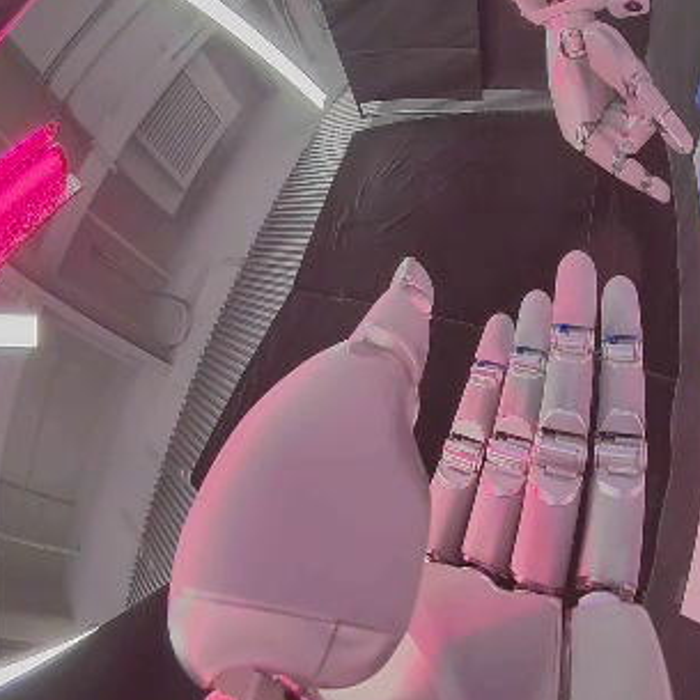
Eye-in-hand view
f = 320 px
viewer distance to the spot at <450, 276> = 85.0 centimetres.
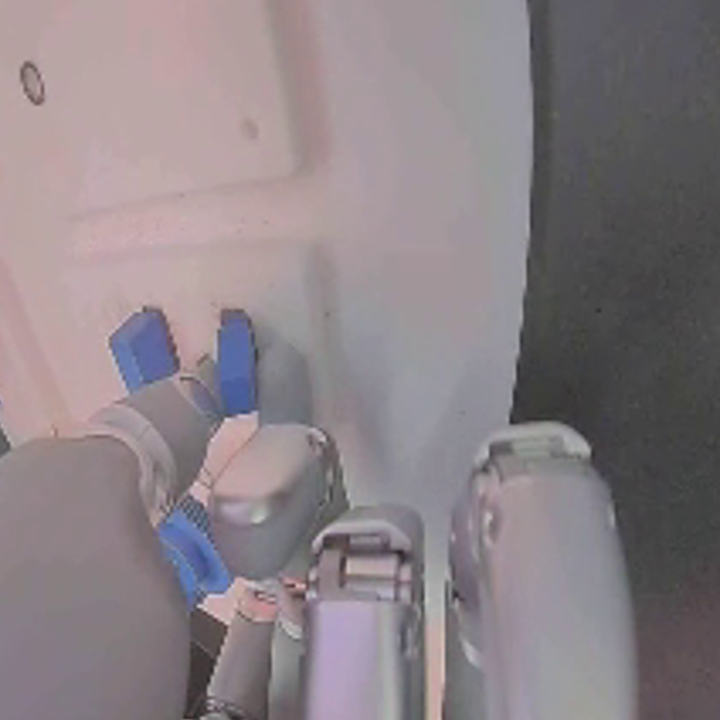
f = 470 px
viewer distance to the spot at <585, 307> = 10.5 centimetres.
